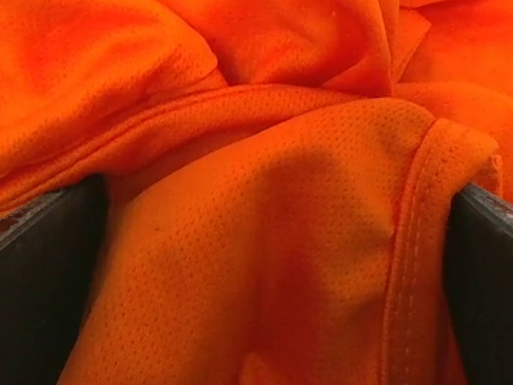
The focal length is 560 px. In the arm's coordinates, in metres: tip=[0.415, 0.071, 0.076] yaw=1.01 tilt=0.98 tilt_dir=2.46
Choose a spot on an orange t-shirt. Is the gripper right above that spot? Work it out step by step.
Orange t-shirt: pixel (250, 28)
Going straight down, the gripper lands at: (263, 185)
Offset right in the picture ≈ -0.008 m
Offset up in the picture ≈ 0.034 m
Picture right, in the arm's axes = (cos(yaw), sin(yaw)) = (cos(1.01), sin(1.01)) = (0.532, 0.847)
Picture up, in the arm's axes = (-sin(yaw), cos(yaw)) = (-0.847, 0.532)
Move = offset right * picture right + offset up * picture up = -0.008 * (0.532, 0.847) + 0.034 * (-0.847, 0.532) = (-0.033, 0.011) m
Target = tip + move = (0.415, 0.071) + (-0.033, 0.011) = (0.382, 0.082) m
Length of the move = sqrt((-0.033)^2 + 0.011^2) = 0.035 m
Lined up (within 0.02 m)? 0.035 >= 0.02, so no
